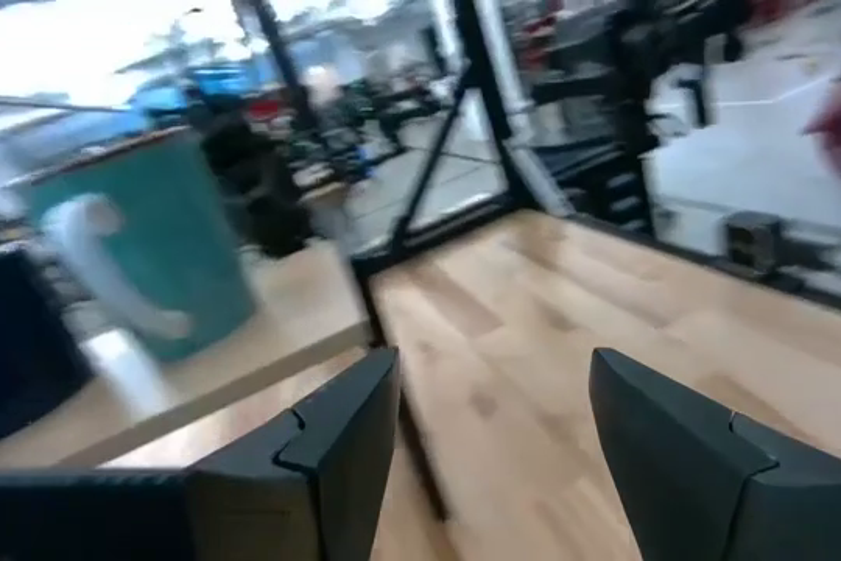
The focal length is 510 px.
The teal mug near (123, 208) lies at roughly 25.6 cm from the camera.
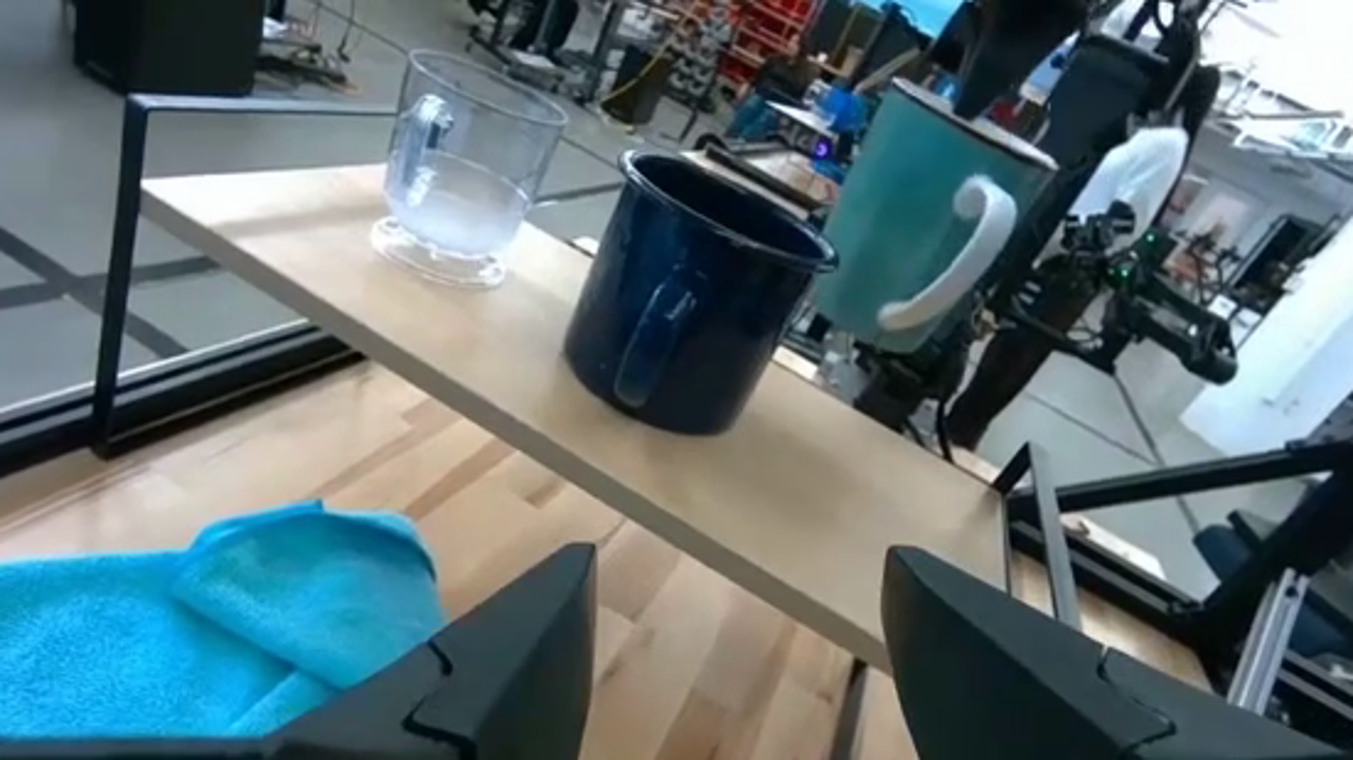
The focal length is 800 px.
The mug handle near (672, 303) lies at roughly 30.1 cm from the camera.
